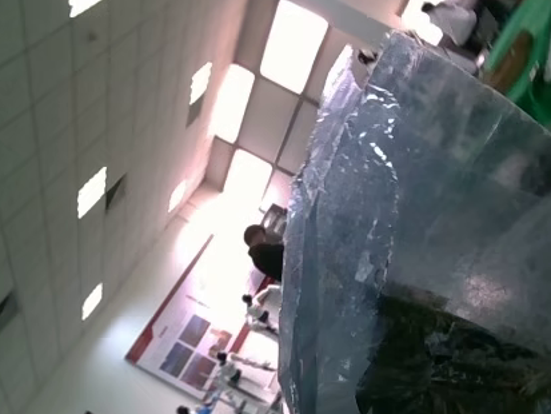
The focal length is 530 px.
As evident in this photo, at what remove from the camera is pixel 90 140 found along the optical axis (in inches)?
227.44

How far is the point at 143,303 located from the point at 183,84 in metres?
3.64

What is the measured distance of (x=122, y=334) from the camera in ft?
27.44

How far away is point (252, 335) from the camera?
8492 mm

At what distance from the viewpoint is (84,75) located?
16.766 feet

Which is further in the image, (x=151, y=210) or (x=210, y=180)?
(x=210, y=180)

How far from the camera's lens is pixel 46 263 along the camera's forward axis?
613.8 cm

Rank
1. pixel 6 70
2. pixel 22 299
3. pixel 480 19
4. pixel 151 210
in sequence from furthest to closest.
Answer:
1. pixel 151 210
2. pixel 480 19
3. pixel 22 299
4. pixel 6 70

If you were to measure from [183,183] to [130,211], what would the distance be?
180.4cm

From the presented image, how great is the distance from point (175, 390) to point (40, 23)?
18.851 ft

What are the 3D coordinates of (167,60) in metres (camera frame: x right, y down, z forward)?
(-1.355, -1.830, 6.651)

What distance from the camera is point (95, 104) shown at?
5.54 meters

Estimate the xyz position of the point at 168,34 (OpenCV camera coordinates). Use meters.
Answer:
(-1.279, -2.069, 6.363)

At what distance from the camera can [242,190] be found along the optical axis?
32.923 ft

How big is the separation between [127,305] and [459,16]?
6.52m

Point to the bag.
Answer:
[454, 273]

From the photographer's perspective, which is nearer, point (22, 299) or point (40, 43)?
point (40, 43)

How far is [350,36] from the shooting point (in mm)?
8084
